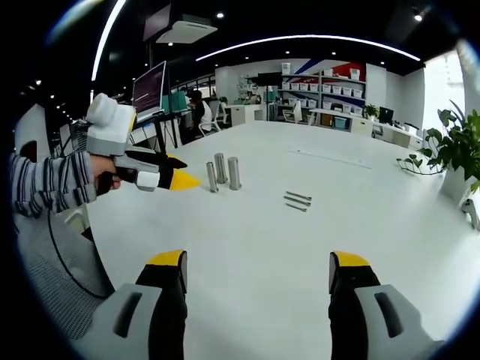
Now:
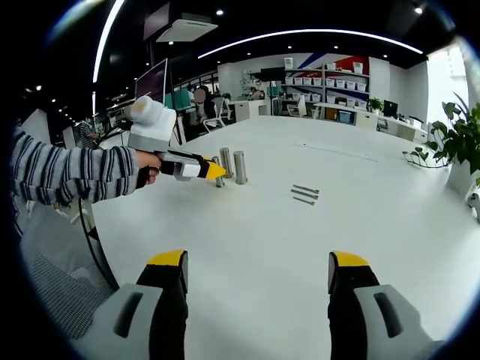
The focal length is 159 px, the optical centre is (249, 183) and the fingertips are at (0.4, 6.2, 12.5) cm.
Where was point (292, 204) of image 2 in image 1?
[285, 211]
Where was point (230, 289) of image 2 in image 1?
[226, 293]
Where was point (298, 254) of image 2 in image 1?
[290, 259]
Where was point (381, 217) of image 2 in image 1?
[374, 223]
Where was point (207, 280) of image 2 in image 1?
[203, 283]
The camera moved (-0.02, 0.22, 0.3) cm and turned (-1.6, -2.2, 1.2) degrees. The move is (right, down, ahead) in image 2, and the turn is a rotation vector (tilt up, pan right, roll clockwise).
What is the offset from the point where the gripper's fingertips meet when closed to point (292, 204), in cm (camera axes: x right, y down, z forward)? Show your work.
In image 1: (285, 211)
Lens distortion: small
Without the rotation = (285, 211) rotated by (1.6, 2.2, -1.2) degrees = (292, 206)
Shift in y = 206 - 204 = 2 px, too small to triangulate
Depth: about 25.5 cm
Right of the camera: about 7.1 cm
Down from the camera: about 3.5 cm
From the fingertips = (right, down, depth) - fingertips = (7.1, 3.5, 25.5) - (0.4, 6.2, 12.5) = (6.7, -2.7, 13.0) cm
Would closing now pinch that exact spot? no
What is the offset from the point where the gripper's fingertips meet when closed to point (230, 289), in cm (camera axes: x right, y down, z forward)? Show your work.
In image 1: (226, 293)
Lens distortion: too large to triangulate
Depth: about 14.2 cm
Right of the camera: about -2.0 cm
Down from the camera: about 11.4 cm
From the fingertips = (right, down, depth) - fingertips = (-2.0, 11.4, 14.2) - (0.4, 6.2, 12.5) = (-2.4, 5.2, 1.7) cm
Would closing now pinch that exact spot? no
